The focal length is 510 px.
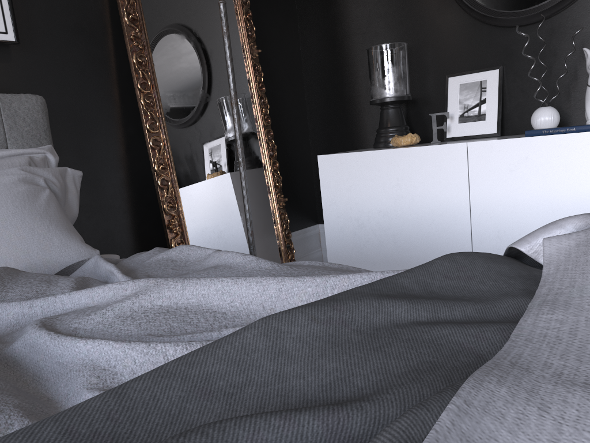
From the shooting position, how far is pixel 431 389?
521 mm

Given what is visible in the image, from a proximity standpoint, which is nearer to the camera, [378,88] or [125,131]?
[125,131]

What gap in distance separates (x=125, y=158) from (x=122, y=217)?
314 mm

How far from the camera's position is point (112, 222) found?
2644 millimetres

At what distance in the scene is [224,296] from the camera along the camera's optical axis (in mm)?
944

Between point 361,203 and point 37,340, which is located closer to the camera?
point 37,340

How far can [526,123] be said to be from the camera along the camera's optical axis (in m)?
2.97

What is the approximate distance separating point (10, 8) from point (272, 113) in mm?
1773

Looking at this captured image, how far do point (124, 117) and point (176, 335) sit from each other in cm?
213

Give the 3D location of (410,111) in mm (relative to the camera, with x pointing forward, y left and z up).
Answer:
(3391, -767, 800)

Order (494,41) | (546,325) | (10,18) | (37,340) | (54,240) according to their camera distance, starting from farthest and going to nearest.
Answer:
(494,41), (10,18), (54,240), (37,340), (546,325)

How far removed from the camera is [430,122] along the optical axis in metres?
3.32

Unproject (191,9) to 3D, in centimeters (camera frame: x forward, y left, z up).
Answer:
(294, 60, 128)

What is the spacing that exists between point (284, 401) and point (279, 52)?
3.43 metres

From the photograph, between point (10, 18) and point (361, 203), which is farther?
point (361, 203)

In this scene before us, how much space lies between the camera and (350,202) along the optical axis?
10.00ft

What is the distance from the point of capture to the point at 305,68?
12.6ft

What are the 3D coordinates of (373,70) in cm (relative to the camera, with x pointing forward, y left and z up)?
(318, -49, 101)

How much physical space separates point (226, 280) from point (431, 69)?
274 centimetres

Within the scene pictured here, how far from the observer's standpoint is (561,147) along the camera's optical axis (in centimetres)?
229

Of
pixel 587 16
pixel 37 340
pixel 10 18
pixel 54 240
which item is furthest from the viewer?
pixel 587 16

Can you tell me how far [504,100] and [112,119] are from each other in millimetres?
2222

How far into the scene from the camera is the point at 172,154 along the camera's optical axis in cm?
278
